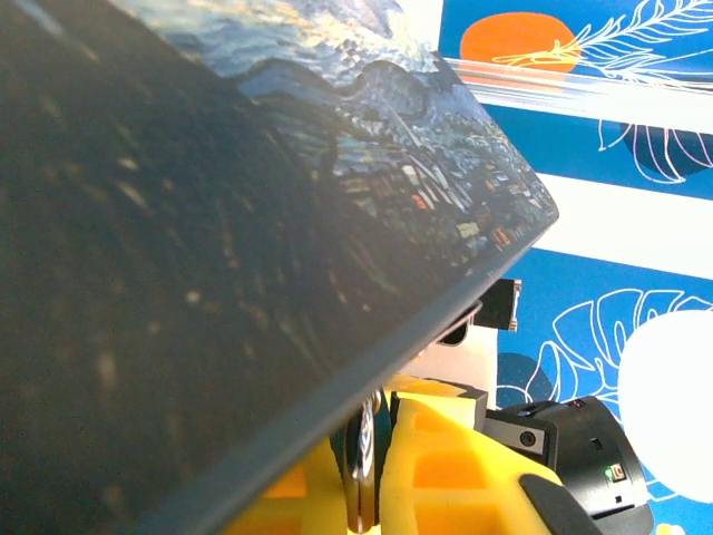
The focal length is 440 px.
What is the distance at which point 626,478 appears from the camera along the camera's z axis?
0.685ft

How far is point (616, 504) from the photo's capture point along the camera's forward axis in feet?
0.681

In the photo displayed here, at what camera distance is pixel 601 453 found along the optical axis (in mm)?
214

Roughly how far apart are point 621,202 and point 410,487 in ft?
2.241

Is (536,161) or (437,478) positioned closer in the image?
(437,478)

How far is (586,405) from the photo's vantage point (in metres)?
0.233

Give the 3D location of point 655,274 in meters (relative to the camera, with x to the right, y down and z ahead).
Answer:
(0.412, 0.011, 0.599)

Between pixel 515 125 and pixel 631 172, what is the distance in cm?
17.8

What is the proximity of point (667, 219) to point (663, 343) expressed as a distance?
0.176 m

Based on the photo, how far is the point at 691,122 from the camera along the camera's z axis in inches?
24.46

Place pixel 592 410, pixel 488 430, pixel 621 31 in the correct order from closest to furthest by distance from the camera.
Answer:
1. pixel 488 430
2. pixel 592 410
3. pixel 621 31

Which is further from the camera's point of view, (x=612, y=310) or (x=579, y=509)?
(x=612, y=310)

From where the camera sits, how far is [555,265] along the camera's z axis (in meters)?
0.616

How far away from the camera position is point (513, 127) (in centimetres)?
65.8

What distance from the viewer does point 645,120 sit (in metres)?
0.633

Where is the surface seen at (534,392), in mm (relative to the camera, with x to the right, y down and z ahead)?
(238, 169, 586)

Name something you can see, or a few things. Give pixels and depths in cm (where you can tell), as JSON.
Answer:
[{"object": "starry night painting", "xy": [369, 123]}, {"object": "padlock", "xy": [373, 446], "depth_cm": 7.3}]
